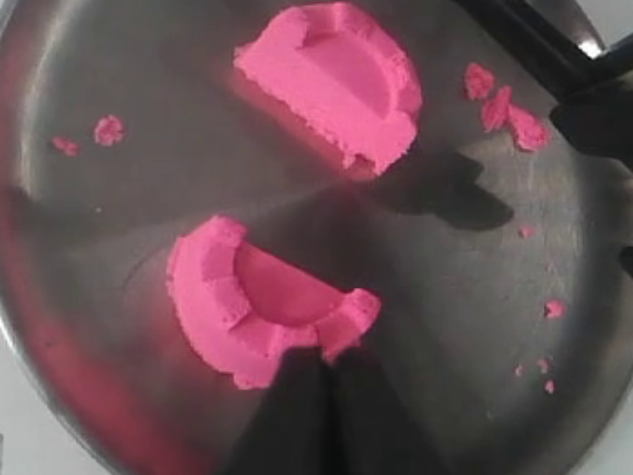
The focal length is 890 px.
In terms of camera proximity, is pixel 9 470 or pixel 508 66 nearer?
pixel 9 470

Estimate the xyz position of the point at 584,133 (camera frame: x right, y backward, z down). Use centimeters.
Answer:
(7.5, -24.7, -2.9)

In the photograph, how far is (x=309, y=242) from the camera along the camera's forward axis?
32.1cm

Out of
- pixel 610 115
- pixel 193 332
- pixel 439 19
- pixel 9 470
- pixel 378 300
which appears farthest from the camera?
pixel 439 19

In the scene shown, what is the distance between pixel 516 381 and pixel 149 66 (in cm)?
17.8

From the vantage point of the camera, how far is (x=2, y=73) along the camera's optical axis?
28.5 cm

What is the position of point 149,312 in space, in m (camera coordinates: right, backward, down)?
(-0.054, -0.294, 0.024)

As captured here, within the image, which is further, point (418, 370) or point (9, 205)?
point (418, 370)

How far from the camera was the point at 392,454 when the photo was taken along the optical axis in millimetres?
89

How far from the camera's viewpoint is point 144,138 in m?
0.307

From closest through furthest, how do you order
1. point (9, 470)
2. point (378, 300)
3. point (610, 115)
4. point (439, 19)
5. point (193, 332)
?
point (610, 115) < point (9, 470) < point (193, 332) < point (378, 300) < point (439, 19)

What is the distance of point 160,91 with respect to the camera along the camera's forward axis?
0.313 metres

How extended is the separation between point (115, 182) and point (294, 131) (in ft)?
0.229

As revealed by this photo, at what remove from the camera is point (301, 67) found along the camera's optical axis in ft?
1.054

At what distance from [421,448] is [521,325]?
0.264 metres

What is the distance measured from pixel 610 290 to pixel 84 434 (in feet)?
0.697

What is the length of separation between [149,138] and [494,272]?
141 millimetres

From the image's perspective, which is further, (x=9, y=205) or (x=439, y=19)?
(x=439, y=19)

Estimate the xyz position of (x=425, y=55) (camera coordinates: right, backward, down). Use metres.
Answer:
(0.044, -0.359, -0.074)

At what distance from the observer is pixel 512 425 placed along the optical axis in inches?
13.15

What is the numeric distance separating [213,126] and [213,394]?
9.4 cm

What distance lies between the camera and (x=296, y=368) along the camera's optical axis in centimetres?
10.9

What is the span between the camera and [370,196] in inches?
13.20
